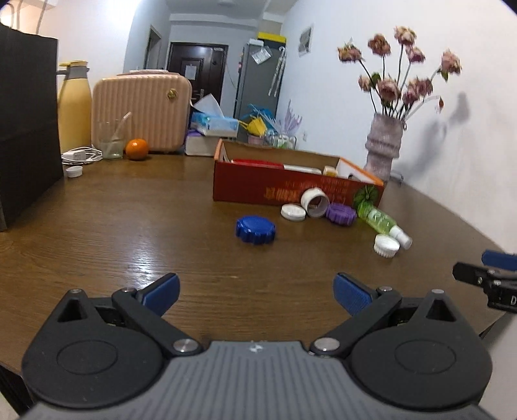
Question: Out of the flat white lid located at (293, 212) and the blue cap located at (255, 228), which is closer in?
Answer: It's the blue cap.

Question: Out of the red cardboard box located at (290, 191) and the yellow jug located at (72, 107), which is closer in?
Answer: It's the red cardboard box.

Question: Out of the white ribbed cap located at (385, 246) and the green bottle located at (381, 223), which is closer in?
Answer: It's the white ribbed cap.

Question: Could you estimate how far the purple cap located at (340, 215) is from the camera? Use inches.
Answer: Roughly 15.1in from the viewpoint.

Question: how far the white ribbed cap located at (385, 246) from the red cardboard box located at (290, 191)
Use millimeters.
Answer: About 184mm apart.

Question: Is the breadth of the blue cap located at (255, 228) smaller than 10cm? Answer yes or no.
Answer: Yes.

